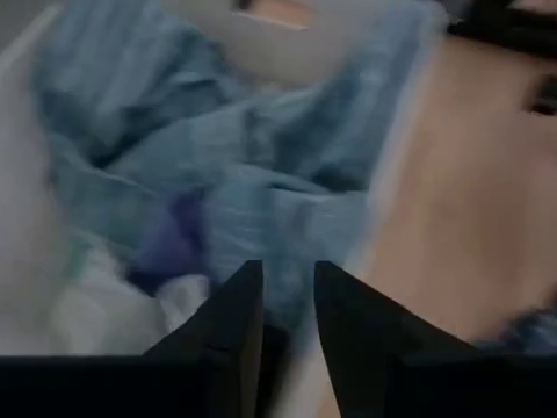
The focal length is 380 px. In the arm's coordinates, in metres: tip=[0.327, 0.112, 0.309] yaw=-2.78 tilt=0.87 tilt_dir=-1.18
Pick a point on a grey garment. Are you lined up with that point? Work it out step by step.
Grey garment: at (164, 128)
Where the gripper would land if lowered straight down: (276, 384)
Error right in the picture ≈ -0.092 m
Error up in the picture ≈ 0.181 m
Picture right, in the arm's axes = (cos(yaw), sin(yaw)) = (cos(-2.78), sin(-2.78)) = (-0.935, -0.354)
Picture up, in the arm's axes = (-sin(yaw), cos(yaw)) = (0.354, -0.935)
Move = error right × picture right + error up × picture up = -0.092 × (-0.935, -0.354) + 0.181 × (0.354, -0.935) = (0.150, -0.137) m
New position = tip + move = (0.327, 0.112) + (0.150, -0.137) = (0.477, -0.025) m
Length of the move = √(0.150² + (-0.137)²) = 0.203 m
Lined up (within 0.02 m)? 0.203 ≥ 0.02, so no
